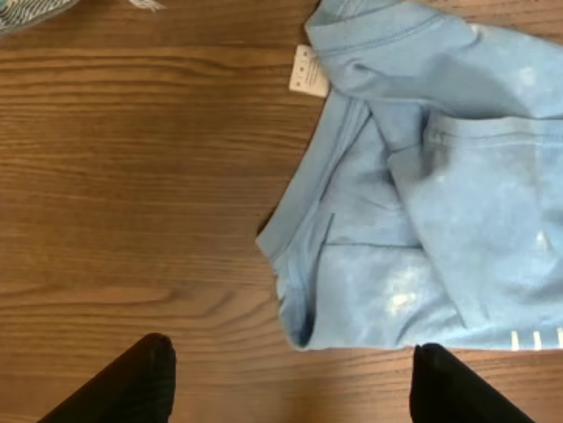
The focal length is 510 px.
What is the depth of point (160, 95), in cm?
30.4
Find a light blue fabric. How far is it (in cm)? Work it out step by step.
Location: (537, 199)
Endpoints: (523, 349), (534, 38)
Size in pixels = sqrt((534 - 523)**2 + (349 - 38)**2) = 311 px
Actual size ~ 19.6 cm
Distance = focal length * actual size / size in pixels = 510 * 19.6 / 311 = 32.1 cm
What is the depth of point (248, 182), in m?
0.32
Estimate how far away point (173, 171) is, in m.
0.32
